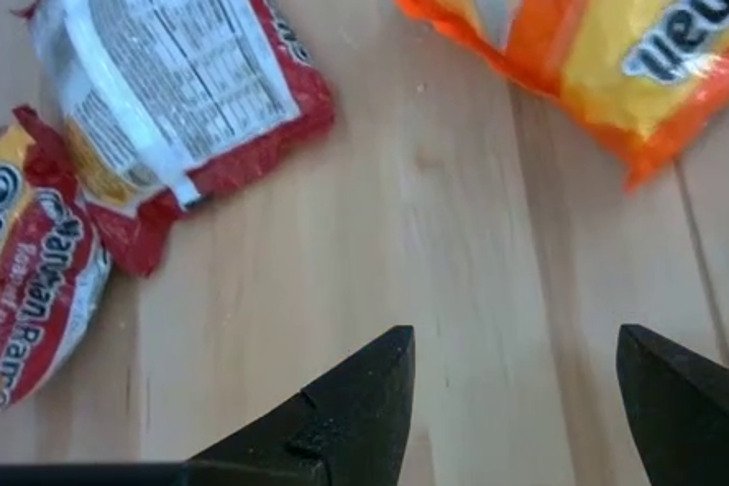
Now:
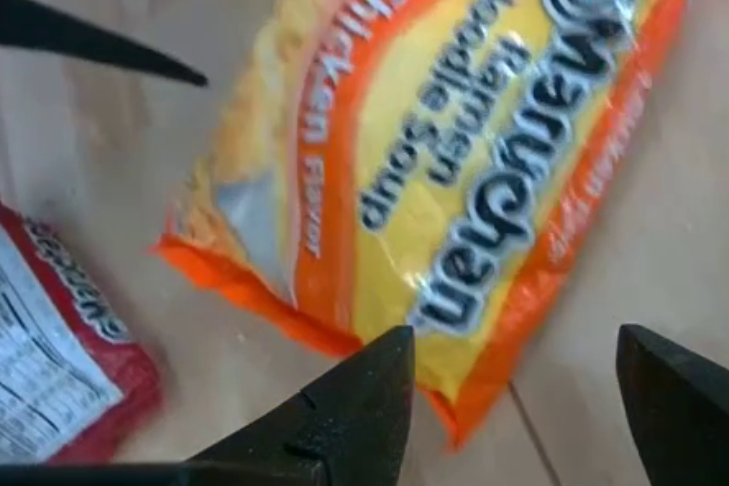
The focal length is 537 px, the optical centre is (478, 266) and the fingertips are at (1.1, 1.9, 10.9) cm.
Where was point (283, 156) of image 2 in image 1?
out of view
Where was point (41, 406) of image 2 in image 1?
[225, 107]
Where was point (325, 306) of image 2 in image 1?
[536, 49]
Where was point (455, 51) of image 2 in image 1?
out of view
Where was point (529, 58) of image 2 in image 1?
out of view
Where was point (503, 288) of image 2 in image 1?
[710, 57]
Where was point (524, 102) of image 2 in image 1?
out of view
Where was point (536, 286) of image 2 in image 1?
out of view
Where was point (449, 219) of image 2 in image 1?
out of view
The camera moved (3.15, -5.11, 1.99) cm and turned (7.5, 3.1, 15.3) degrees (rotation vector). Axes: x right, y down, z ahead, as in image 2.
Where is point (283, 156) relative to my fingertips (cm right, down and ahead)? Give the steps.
In image 1: out of view, so can't triangulate
Depth: about 12.6 cm
Right of the camera = (x - centre x) * depth / focal length = (283 - 478) * 12.6 / 537 = -4.6 cm
Down from the camera = (y - centre y) * depth / focal length = (156 - 266) * 12.6 / 537 = -2.6 cm
From the fingertips = (right, down, depth) - fingertips = (-4.6, -2.6, 12.6) - (1.1, 1.9, 10.9) = (-5.7, -4.5, 1.7) cm
Is that point where the fingertips would close? no
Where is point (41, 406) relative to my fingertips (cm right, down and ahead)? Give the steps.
In image 1: (225, 107)
Lens distortion: small
Corrected for the turn = (225, 107) rotated by (-7.5, -3.1, -15.3) degrees = (170, 253)
Parallax in y = 253 - 406 = -153 px
Pixels from centre = 253 - 266 = -13 px
Depth = (focal length * move down - pixels from centre * move ahead) / parallax = (537 * (-5.11) - (-13) * 1.99) / (-153) = (-2744.07 - (-25.87)) / (-153) = -2718.2 / (-153) = 17.8 cm
Right of the camera: about -14.7 cm
Down from the camera: about 4.7 cm
From the fingertips = (right, down, depth) - fingertips = (-14.7, 4.7, 17.8) - (1.1, 1.9, 10.9) = (-15.8, 2.8, 6.9) cm
Is that point where the fingertips would close? no
